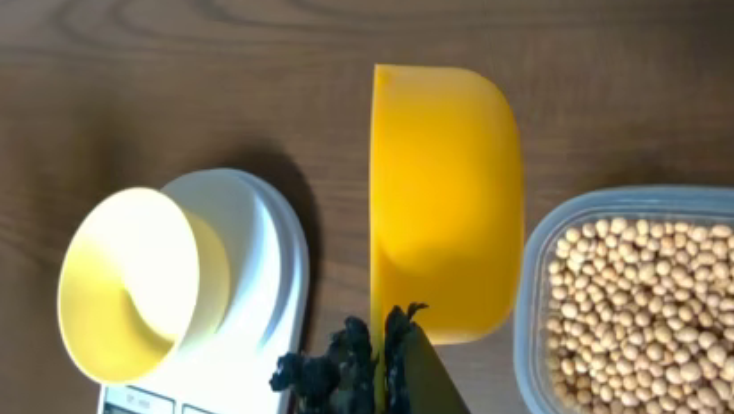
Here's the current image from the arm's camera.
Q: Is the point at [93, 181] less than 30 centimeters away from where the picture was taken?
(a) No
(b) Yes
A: a
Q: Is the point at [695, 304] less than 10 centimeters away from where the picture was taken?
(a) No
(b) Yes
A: a
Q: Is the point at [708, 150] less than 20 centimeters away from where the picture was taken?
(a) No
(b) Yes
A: a
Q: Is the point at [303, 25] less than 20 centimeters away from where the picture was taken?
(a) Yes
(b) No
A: b
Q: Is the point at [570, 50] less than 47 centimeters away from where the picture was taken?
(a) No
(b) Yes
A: b
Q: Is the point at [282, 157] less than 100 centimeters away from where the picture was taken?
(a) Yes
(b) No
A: a
